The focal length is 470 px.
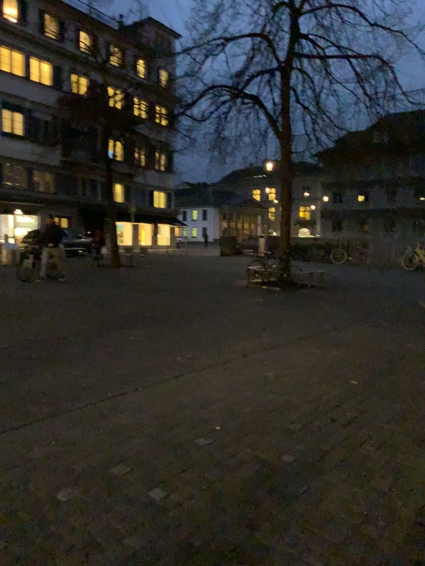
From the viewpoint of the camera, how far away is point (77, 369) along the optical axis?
14.5 feet

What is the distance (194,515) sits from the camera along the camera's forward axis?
2191 millimetres

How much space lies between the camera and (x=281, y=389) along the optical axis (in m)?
4.09

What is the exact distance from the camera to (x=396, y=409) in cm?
366

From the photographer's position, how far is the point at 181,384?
4125 millimetres

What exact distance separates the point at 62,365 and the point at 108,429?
1638 mm

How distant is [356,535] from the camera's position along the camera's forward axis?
6.87ft

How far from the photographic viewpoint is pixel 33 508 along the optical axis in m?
2.20

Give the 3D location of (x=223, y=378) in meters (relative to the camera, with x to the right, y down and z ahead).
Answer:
(0.11, 0.94, 4.37)

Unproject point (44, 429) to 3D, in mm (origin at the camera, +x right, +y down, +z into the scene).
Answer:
(-1100, 1001, 3082)

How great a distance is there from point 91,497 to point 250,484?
0.82 metres

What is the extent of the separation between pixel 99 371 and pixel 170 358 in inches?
33.7

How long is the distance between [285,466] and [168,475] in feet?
2.22

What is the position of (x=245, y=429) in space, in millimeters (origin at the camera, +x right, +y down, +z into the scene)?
(233, 1041, 3205)

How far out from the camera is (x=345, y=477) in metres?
2.59

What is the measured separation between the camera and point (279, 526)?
7.00 feet
